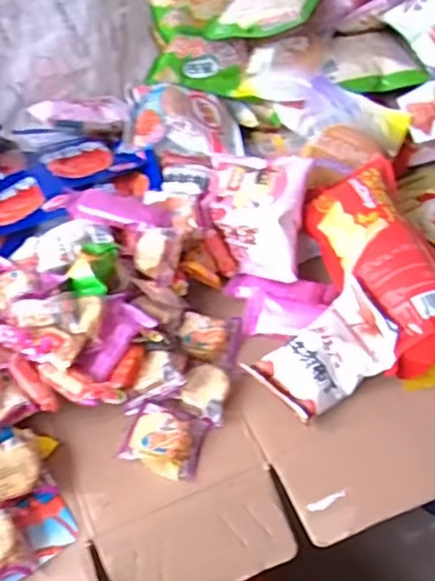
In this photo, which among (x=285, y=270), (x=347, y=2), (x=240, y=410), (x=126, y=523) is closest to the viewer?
(x=126, y=523)

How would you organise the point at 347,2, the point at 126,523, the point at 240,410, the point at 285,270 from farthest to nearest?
the point at 347,2 > the point at 285,270 > the point at 240,410 > the point at 126,523

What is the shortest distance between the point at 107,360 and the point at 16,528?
0.141 m

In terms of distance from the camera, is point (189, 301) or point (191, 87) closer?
point (189, 301)

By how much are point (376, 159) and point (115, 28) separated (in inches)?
14.47

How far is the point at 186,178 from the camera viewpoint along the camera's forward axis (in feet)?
2.232

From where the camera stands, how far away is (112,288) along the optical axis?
56.4cm

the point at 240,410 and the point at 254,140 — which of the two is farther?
the point at 254,140

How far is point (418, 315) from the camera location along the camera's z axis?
0.479 m

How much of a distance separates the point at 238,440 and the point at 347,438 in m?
0.087

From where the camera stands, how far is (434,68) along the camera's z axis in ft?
2.222

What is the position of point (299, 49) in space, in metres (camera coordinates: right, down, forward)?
(0.088, -0.257, 0.706)

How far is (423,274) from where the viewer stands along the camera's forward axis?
0.503 meters

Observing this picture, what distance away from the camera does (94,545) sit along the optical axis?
17.88 inches

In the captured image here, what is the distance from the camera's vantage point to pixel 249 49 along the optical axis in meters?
0.753

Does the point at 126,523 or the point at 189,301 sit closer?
the point at 126,523

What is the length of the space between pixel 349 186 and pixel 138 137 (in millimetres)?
223

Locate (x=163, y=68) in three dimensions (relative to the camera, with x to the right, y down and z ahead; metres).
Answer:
(-0.059, -0.246, 0.743)

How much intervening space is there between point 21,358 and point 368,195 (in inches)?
12.69

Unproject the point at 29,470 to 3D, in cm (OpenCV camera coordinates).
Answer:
(-13.6, 13.1, 46.6)

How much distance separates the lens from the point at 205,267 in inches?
23.91

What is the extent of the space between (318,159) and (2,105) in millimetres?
408

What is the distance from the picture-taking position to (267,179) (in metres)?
0.586
